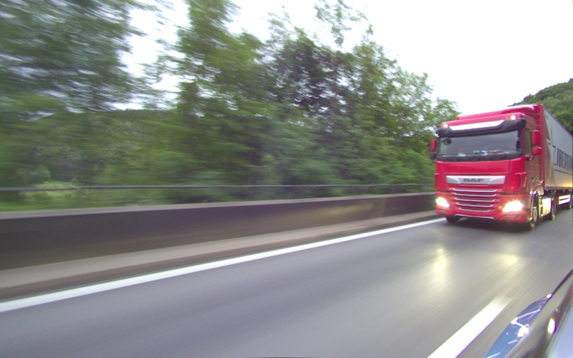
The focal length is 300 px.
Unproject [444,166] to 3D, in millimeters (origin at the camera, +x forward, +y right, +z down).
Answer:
(9882, 5413, -301)

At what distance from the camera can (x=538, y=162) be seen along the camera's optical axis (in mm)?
9117

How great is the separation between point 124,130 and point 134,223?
94.0 ft

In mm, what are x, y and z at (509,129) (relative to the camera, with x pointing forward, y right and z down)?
(8708, 6673, -1313)

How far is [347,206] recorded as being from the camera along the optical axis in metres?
8.97

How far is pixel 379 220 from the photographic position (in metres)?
9.43

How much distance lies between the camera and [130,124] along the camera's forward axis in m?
30.8

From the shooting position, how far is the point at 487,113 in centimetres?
924

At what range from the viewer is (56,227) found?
14.5 ft

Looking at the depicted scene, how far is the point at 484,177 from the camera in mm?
8968

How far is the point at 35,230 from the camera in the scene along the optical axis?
4255mm

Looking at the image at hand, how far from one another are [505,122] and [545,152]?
2.81 m

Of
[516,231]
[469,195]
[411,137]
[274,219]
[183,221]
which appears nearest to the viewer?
[183,221]

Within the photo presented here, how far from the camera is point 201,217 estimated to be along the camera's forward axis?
5.91 metres

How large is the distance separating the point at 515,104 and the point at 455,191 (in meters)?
3.06

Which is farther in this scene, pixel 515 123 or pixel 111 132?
pixel 111 132

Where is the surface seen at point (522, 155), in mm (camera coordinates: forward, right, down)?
(8378, 6768, -553)

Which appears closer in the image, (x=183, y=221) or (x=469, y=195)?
(x=183, y=221)

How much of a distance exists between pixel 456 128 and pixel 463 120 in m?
0.35

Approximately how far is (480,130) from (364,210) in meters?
4.28

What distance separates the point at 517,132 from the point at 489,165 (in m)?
1.15

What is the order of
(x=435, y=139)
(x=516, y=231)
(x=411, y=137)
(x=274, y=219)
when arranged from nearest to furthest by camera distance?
(x=274, y=219)
(x=516, y=231)
(x=435, y=139)
(x=411, y=137)

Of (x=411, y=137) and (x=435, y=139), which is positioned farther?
(x=411, y=137)
